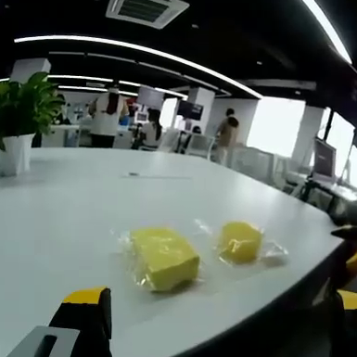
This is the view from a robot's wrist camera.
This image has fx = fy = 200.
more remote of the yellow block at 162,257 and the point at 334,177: point at 334,177
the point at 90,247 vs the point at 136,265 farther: point at 90,247
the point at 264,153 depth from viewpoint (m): 1.668
